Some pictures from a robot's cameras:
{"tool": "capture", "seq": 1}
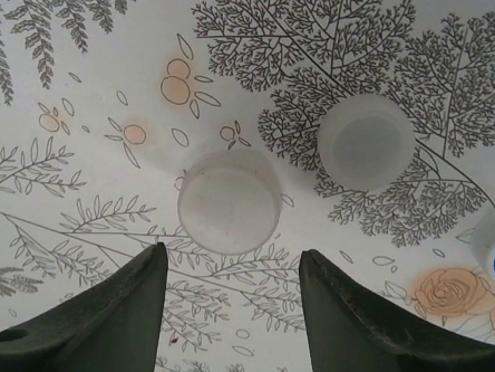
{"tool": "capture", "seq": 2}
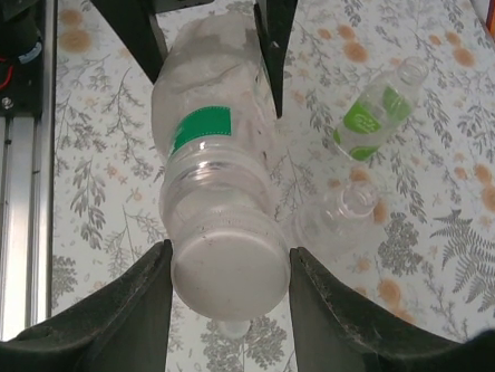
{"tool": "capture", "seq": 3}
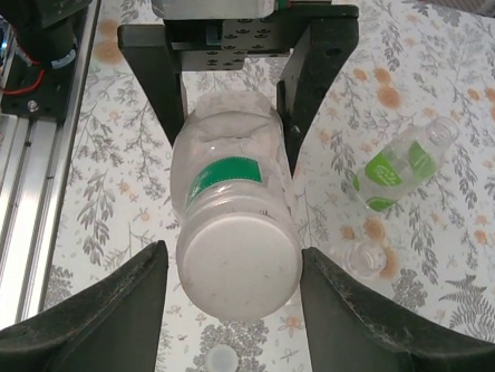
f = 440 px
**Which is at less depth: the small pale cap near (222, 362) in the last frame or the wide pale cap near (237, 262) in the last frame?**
The wide pale cap.

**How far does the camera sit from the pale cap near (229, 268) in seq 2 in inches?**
5.4 in.

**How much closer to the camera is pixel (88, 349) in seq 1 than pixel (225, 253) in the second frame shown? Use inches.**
2.5 in.

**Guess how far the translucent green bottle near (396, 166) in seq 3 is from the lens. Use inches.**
18.8 in.

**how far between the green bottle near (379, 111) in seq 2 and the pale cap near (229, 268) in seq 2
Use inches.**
15.8 in.

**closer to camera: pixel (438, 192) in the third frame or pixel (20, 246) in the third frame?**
Pixel (20, 246) in the third frame.

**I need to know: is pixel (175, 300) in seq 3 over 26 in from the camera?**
No.

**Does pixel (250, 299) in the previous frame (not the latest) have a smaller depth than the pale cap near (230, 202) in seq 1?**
Yes.

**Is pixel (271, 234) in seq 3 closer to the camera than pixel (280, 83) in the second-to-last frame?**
Yes.

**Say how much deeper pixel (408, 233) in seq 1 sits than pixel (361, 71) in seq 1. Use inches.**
1.0 in.

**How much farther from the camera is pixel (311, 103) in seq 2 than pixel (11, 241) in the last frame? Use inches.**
7.0 in.

